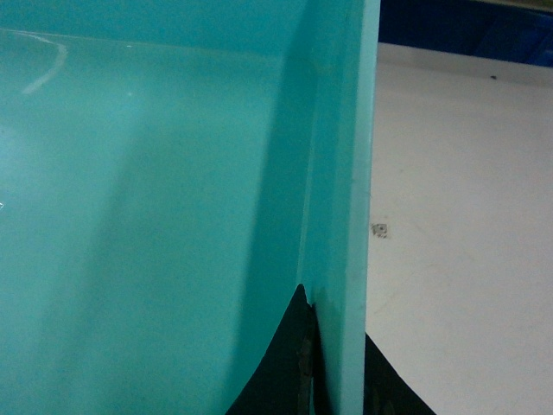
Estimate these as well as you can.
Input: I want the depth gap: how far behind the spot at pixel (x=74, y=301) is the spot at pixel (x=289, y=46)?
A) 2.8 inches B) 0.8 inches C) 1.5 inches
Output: C
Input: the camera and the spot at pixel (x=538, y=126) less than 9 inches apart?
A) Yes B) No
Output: B
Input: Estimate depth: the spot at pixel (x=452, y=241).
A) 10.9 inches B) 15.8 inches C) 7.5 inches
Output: A
